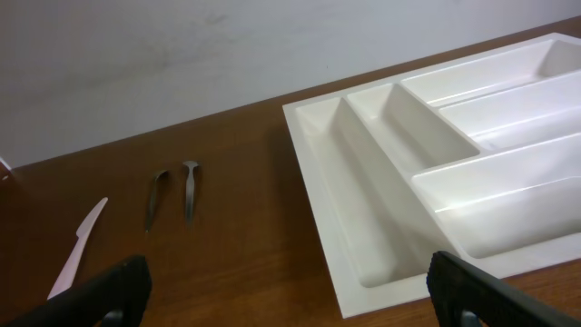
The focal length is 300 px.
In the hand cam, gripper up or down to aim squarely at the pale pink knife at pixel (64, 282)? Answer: down
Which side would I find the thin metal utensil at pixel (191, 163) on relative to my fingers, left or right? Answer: left
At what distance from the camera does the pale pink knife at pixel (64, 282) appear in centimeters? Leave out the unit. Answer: 33.2
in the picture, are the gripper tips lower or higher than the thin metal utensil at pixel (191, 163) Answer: lower
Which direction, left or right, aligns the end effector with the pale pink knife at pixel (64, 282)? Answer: left
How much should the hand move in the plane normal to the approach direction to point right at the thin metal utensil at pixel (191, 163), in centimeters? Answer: left: 16.2 and down: 13.6
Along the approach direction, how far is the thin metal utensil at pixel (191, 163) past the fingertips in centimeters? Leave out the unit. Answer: 35.5
